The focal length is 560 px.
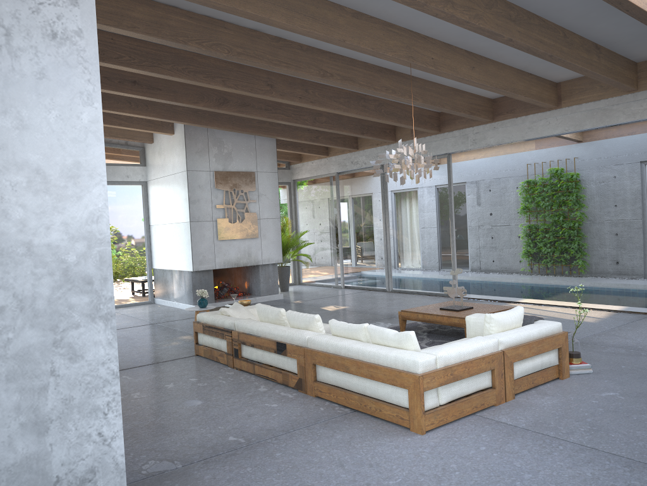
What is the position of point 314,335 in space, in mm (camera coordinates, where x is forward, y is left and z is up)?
(5005, 82, -827)

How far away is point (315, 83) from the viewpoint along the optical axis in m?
8.78

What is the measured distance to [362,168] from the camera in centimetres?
1250

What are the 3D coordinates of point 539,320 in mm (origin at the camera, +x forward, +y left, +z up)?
(5176, -1999, -715)

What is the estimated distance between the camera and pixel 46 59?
1665 millimetres

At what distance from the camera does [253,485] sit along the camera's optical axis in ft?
10.8

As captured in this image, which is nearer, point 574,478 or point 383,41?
point 574,478

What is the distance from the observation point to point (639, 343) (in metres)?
6.27

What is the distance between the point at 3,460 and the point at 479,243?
14557 mm

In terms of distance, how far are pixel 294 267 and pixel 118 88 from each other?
748cm

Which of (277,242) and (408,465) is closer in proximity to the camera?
(408,465)

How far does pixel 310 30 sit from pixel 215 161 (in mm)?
5563

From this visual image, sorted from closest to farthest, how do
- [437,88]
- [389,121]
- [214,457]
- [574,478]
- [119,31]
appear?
[574,478]
[214,457]
[119,31]
[437,88]
[389,121]

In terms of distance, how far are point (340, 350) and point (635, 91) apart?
19.8ft

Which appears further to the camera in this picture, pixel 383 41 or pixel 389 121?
pixel 389 121

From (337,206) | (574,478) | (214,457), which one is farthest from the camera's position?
(337,206)

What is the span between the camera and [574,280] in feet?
40.5

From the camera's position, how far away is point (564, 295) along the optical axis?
1067 centimetres

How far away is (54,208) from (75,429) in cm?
67

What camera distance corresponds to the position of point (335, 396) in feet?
15.4

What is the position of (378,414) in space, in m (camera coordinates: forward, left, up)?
(4.27, -0.42, -1.31)

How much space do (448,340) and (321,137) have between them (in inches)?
243

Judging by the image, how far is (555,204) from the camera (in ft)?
43.3
